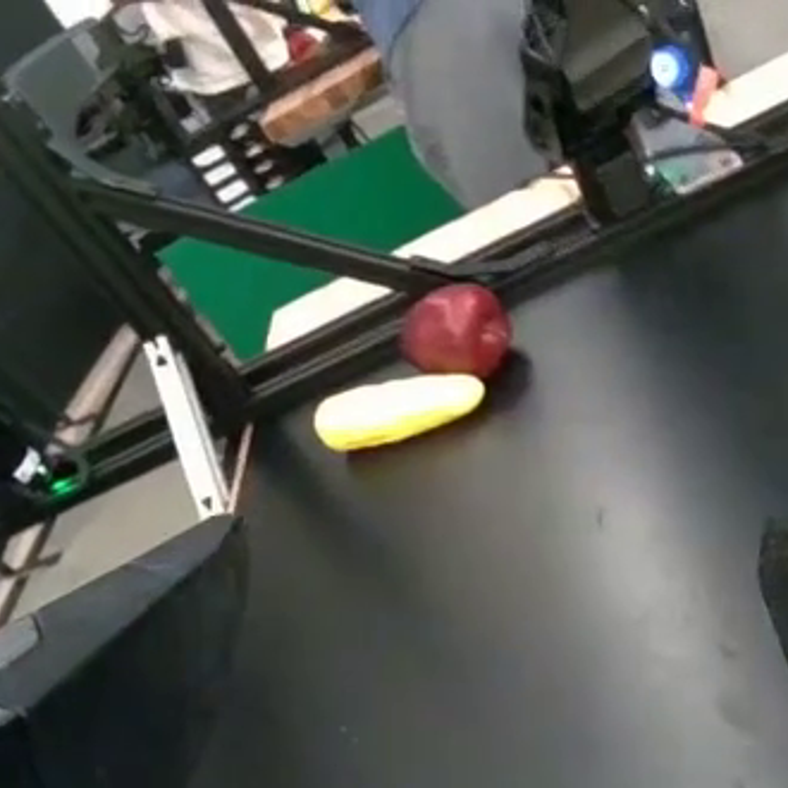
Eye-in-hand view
The separation between the fingertips and the red round fruit at (457, 333) measures 0.418 m.
